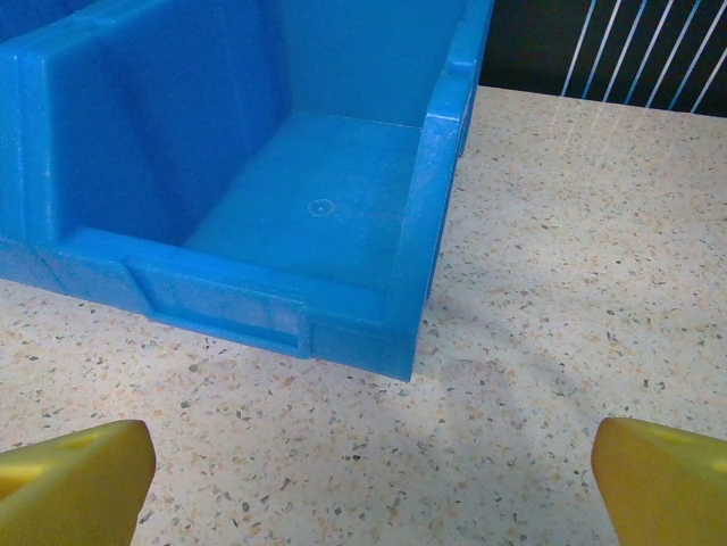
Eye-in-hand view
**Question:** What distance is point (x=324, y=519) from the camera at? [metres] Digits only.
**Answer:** 0.156

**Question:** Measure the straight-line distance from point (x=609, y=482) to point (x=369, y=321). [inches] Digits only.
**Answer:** 3.1

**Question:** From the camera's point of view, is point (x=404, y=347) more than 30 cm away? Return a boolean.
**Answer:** False

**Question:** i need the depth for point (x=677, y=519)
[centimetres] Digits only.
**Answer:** 7.0

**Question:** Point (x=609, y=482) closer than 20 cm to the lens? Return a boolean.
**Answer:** True

